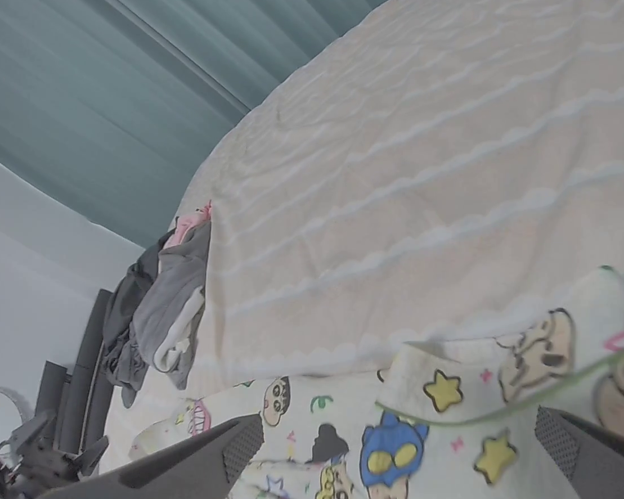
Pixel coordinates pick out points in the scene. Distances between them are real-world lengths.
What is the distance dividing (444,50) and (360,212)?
11.64 inches

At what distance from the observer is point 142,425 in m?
0.52

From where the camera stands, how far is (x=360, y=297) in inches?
9.18

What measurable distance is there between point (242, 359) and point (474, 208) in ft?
0.93

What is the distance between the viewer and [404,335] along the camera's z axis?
184 mm

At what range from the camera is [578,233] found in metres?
0.12

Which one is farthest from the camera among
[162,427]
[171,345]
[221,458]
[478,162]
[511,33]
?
[171,345]

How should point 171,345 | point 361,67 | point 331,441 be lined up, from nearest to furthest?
point 331,441 → point 171,345 → point 361,67

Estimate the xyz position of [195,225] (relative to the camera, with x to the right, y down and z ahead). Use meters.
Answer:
(-0.282, -0.059, 0.708)

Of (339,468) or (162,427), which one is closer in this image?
(339,468)

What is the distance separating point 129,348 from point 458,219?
0.78 m

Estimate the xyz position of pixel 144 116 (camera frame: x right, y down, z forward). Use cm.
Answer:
(-96.7, -73.4, 152.7)

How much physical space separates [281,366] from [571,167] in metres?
0.29

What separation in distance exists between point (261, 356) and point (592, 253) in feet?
0.98

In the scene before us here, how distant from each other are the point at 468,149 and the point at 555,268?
13.9 cm

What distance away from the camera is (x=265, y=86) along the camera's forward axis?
1.39m

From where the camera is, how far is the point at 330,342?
0.23 meters

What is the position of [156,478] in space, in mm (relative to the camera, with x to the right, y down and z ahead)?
(-35, 45, 48)

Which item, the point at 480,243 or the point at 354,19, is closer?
the point at 480,243

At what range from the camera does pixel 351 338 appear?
8.58 inches

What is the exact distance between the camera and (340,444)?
0.17 m

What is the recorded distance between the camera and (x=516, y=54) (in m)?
0.24
